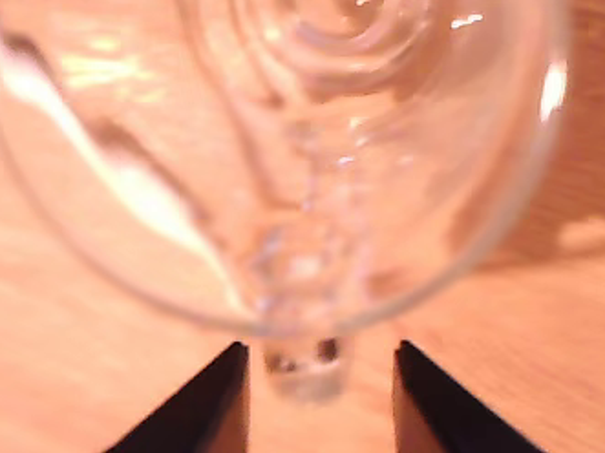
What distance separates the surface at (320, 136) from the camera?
20.4 cm
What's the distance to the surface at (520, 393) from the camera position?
22.1 cm
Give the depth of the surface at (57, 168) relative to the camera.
21.7 cm
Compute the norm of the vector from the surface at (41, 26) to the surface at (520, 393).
15.4 cm
